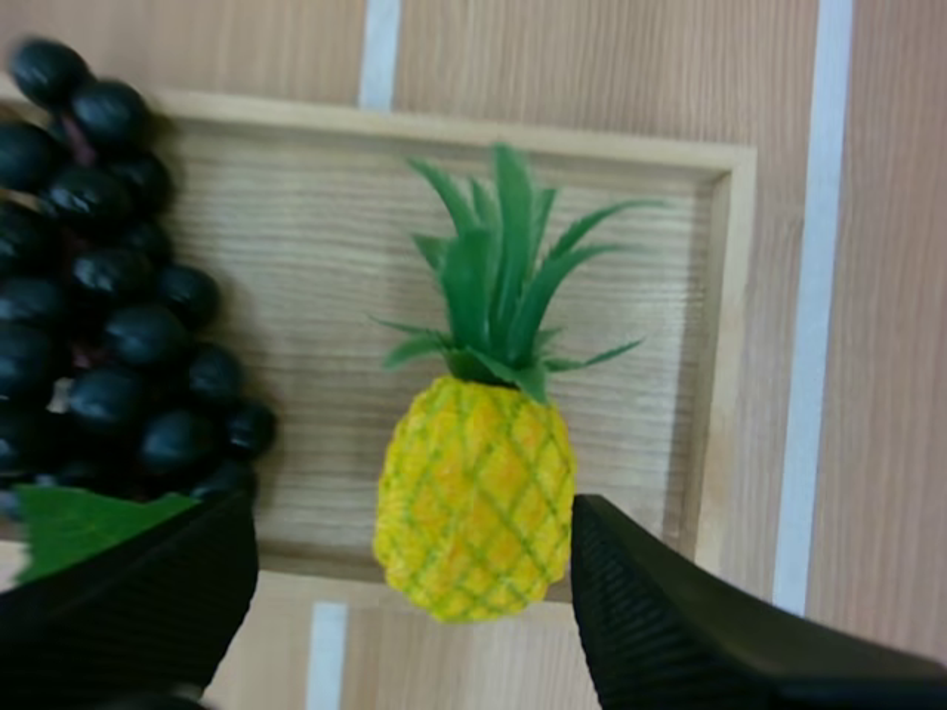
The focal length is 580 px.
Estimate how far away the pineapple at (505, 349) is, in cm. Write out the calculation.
Actual span ~ 11.2 cm
Edge pixels: (453, 622), (537, 188)
Span in the image = sqrt((537 - 453)**2 + (622 - 188)**2) = 442 px
Depth = focal length * actual span / span in the image = 580 * 11.2 / 442 = 14.7 cm
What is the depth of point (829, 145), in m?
0.20
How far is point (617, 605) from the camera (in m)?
0.09
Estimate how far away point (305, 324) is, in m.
0.20
